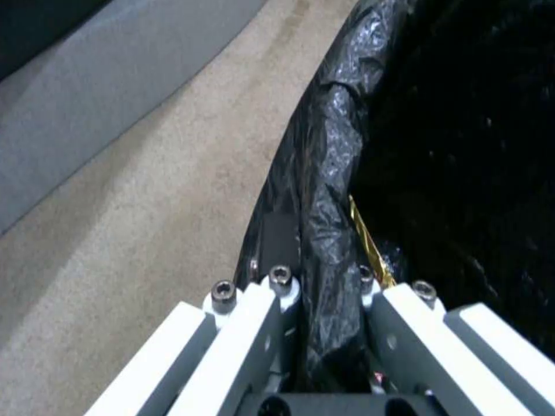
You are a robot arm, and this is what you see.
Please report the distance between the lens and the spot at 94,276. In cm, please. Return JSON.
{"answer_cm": 43.7}
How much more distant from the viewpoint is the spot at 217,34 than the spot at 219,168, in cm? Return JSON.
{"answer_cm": 12.1}
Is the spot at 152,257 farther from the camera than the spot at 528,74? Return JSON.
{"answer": true}
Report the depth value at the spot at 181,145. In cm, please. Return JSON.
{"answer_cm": 57.8}
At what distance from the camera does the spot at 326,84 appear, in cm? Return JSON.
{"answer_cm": 12.4}
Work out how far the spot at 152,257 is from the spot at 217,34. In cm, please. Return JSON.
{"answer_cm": 44.1}
